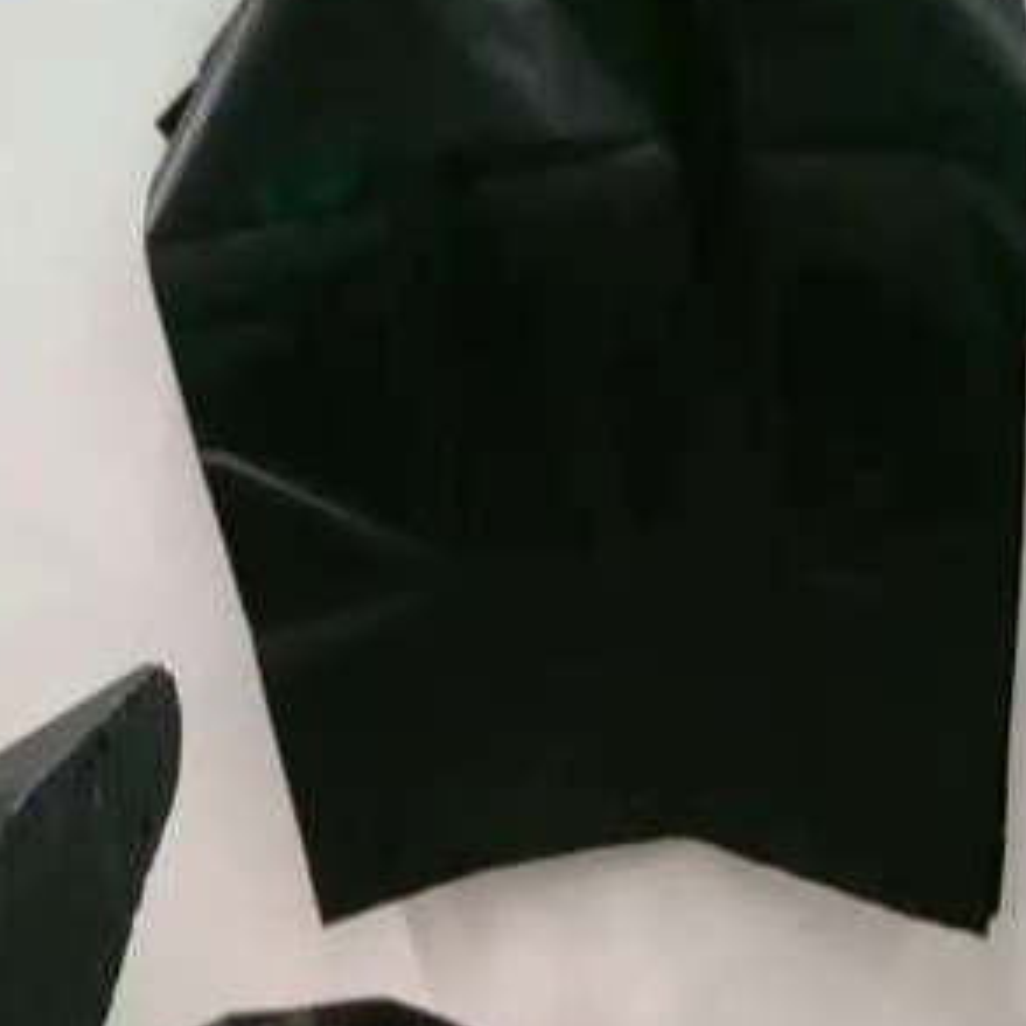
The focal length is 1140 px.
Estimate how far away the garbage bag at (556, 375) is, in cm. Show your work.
Actual span: about 29.8 cm
Endpoints: (181, 369), (1025, 383)
Span in the image = sqrt((1025 - 181)^2 + (383 - 369)^2) = 844 px
Distance = focal length * actual span / span in the image = 1140 * 29.8 / 844 = 40.3 cm
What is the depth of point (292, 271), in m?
0.412
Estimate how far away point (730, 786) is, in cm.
47.9
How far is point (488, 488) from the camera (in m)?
0.445
